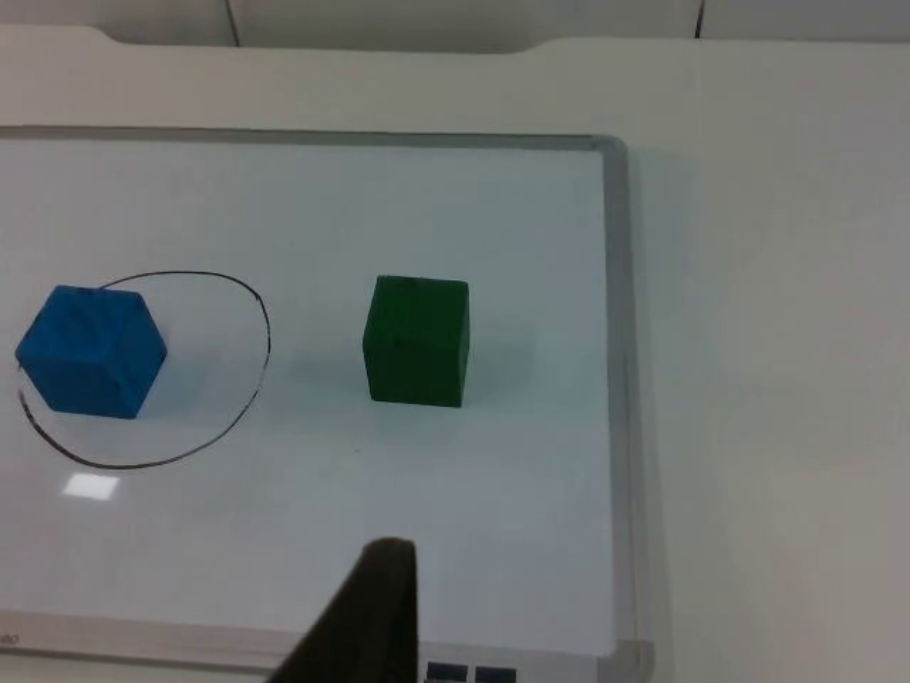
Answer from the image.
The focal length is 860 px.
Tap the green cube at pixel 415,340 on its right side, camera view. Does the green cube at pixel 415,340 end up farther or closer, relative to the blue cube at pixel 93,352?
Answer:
closer
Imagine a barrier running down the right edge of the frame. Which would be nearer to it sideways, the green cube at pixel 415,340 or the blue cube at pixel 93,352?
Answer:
the green cube
